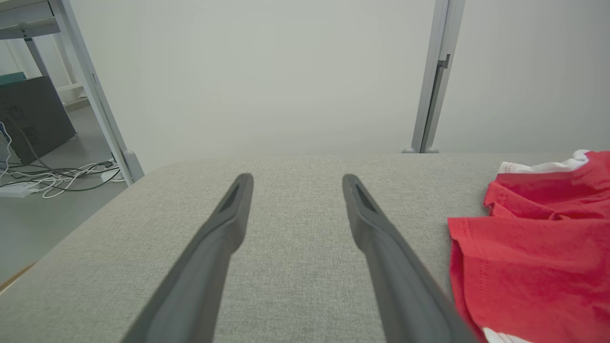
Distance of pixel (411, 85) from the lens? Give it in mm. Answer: 630
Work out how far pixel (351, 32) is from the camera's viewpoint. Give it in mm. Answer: 584
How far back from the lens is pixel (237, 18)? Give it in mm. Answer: 597
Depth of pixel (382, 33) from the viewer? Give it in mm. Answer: 578
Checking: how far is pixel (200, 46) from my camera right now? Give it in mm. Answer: 639
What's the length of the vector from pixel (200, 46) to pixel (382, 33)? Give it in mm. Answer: 484
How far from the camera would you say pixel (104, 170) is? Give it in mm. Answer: 1204
